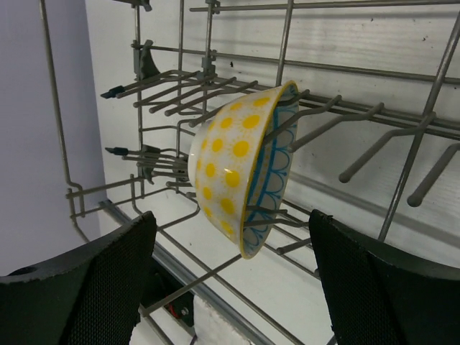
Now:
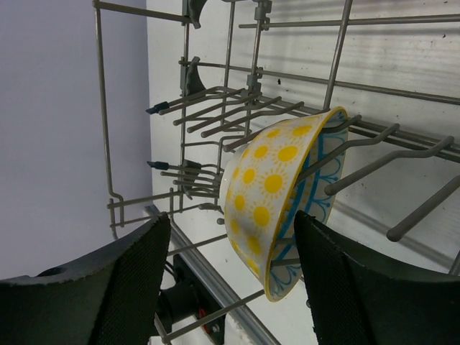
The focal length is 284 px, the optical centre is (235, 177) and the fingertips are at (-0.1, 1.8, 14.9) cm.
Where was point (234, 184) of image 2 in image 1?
[204, 154]
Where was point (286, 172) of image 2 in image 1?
[252, 137]
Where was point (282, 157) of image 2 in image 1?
[247, 124]
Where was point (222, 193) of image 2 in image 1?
[191, 167]
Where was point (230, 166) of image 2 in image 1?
[197, 140]
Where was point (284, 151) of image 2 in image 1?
[248, 120]
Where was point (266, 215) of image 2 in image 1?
[237, 177]
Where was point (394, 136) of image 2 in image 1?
[337, 105]
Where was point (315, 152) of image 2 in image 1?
[271, 125]
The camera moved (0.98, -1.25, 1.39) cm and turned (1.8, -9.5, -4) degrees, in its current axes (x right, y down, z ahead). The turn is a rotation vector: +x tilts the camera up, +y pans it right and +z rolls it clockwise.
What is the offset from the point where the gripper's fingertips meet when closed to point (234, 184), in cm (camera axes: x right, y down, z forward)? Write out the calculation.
Same point in image 1: (204, 154)
Lens distortion: small
Corrected for the turn = (204, 154) rotated by (-1.8, 9.5, 4) degrees = (253, 163)
Disparity in y = 163 − 184 = -21 px
Pixels from centre = 163 − 177 = -14 px
Depth = (focal length × move down − pixels from centre × move ahead) ÷ disparity = (284 × (-1.25) − (-14) × 1.39) ÷ (-21) = (-355 − (-19.46)) ÷ (-21) = -335.54 ÷ (-21) = 16.0 cm
Right of the camera = (x − centre x) × depth ÷ focal length = (234 − 235) × 16.0 ÷ 284 = -0.1 cm
Down from the camera = (y − centre y) × depth ÷ focal length = (184 − 177) × 16.0 ÷ 284 = 0.4 cm
Offset = (right, down, depth) − fingertips = (-0.1, 0.4, 16.0) − (-0.1, 1.8, 14.9) = (0.0, -1.4, 1.1) cm
Between the fingers? no
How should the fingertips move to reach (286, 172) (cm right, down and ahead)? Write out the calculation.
Same point in image 1: (252, 137)
Lens distortion: small
Corrected for the turn = (252, 137) rotated by (-1.8, 9.5, 4) degrees = (303, 148)
Disparity in y = 148 − 172 = -24 px
Pixels from centre = 148 − 177 = -29 px
Depth = (focal length × move down − pixels from centre × move ahead) ÷ disparity = (284 × (-1.25) − (-29) × 1.39) ÷ (-24) = (-355 − (-40.31)) ÷ (-24) = -314.69 ÷ (-24) = 13.1 cm
Right of the camera = (x − centre x) × depth ÷ focal length = (286 − 235) × 13.1 ÷ 284 = 2.4 cm
Down from the camera = (y − centre y) × depth ÷ focal length = (172 − 177) × 13.1 ÷ 284 = -0.2 cm
Offset = (right, down, depth) − fingertips = (2.4, -0.2, 13.1) − (-0.1, 1.8, 14.9) = (2.5, -2.0, -1.8) cm
Between the fingers? no
